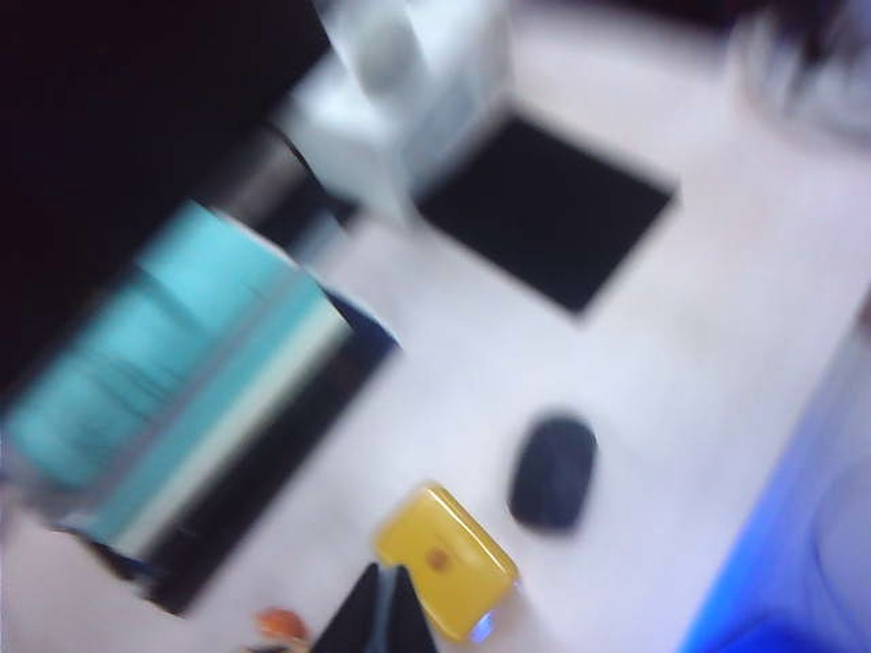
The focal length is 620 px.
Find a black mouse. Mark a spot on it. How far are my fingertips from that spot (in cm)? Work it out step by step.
Where the fingertips would meet: pixel (386, 575), depth ≈ 9.5 cm
Black mouse: pixel (551, 472), depth ≈ 50.1 cm
Forward = object depth − fingertip depth = 50.1 − 9.5 = 40.6 cm
Right of the fingertips ≈ 9.4 cm
Down from the fingertips ≈ 7.9 cm
Total distance = √(forward² + right² + down²) = √(40.6² + 9.4² + 7.9²) = 42.4 cm
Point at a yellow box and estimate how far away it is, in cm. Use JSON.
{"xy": [447, 561], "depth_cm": 37.2}
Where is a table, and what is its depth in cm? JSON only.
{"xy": [682, 353], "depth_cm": 54.5}
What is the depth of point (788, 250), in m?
0.573
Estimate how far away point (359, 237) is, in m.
0.647
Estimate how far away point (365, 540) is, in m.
0.515
